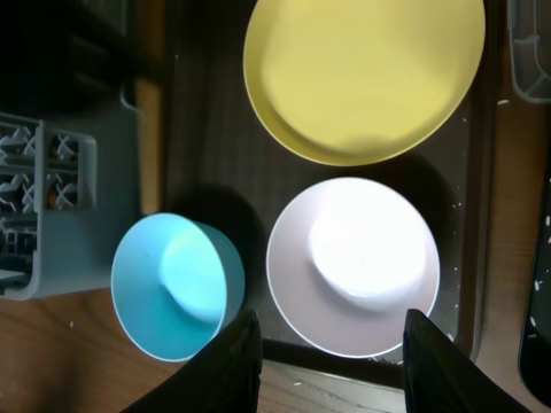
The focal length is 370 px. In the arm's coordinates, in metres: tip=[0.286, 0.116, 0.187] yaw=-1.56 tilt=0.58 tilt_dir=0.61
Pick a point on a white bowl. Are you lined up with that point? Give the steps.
White bowl: at (354, 266)
Where the gripper would land: (416, 263)
Offset right in the image ≈ -0.049 m
Offset up in the image ≈ -0.005 m
Image right, in the arm's axes = (cos(yaw), sin(yaw)) = (cos(-1.56), sin(-1.56)) = (0.011, -1.000)
Image up, in the arm's axes = (-sin(yaw), cos(yaw)) = (1.000, 0.011)
Move = offset right * image right + offset up * image up = -0.049 * (0.011, -1.000) + (-0.005) * (1.000, 0.011) = (-0.006, 0.049) m
New position = tip + move = (0.286, 0.116) + (-0.006, 0.049) = (0.280, 0.165) m
Length of the move = sqrt((-0.006)^2 + 0.049^2) = 0.049 m
Lined up (within 0.02 m)? 0.049 >= 0.02, so no
